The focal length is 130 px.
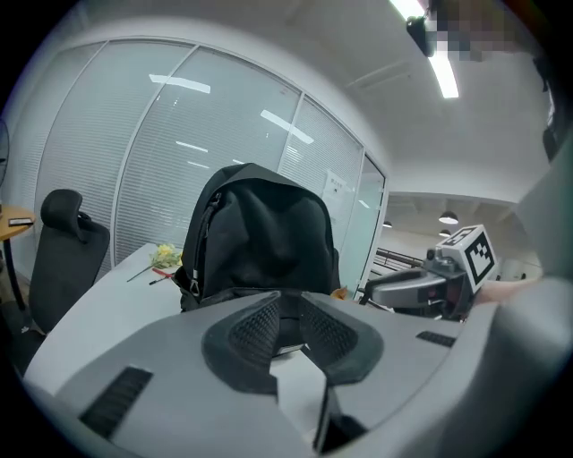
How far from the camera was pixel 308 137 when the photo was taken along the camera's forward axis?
1129 millimetres

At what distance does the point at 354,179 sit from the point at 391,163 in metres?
1.32

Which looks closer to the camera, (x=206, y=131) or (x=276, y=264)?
(x=276, y=264)

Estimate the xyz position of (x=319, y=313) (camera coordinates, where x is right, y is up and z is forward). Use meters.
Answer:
(0.022, -0.060, 0.085)

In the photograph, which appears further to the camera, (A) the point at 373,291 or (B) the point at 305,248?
(B) the point at 305,248

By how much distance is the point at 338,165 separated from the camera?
1388 mm

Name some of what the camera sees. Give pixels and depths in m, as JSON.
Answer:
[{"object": "backpack", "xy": [260, 232], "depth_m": 0.228}]

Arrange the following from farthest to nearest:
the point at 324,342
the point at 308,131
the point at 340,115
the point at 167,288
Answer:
the point at 340,115 > the point at 308,131 > the point at 167,288 > the point at 324,342

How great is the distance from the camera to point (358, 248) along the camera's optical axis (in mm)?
1913

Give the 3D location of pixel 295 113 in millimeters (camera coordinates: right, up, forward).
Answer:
(73, 1051, 1009)

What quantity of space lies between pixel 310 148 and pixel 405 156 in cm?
216.3

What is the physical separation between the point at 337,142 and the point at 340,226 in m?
0.98

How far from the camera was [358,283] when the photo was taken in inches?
83.39

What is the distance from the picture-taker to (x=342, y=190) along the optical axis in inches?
57.96

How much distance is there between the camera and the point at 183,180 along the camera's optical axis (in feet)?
2.36

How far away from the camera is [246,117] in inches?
32.50

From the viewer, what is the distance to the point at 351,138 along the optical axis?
56.31 inches

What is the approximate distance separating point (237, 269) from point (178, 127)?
1.05 metres
